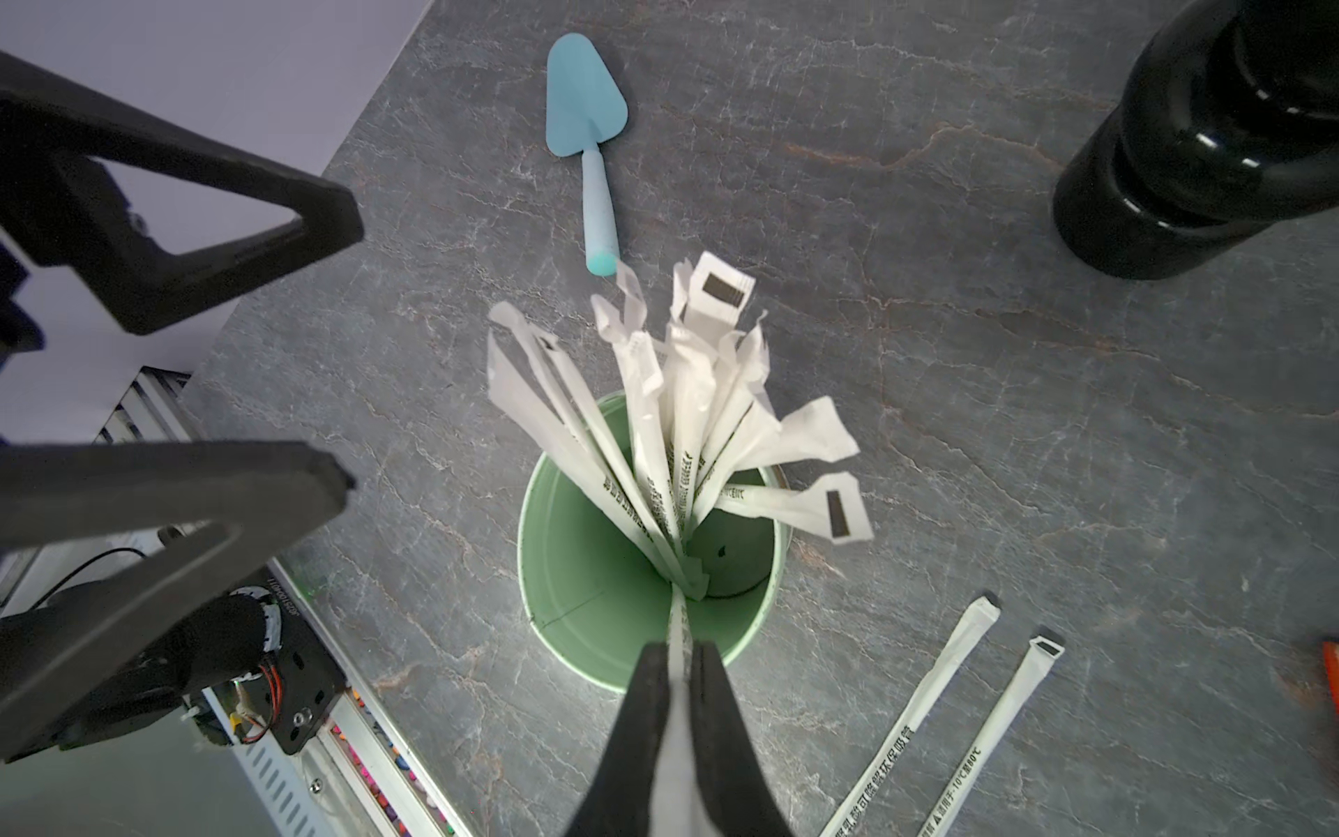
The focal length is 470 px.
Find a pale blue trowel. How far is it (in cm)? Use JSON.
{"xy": [588, 109], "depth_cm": 38.8}
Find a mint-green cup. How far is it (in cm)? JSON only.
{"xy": [593, 588], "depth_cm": 22.7}
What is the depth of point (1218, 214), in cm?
20.9
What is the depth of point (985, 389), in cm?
29.1
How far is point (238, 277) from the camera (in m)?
0.138
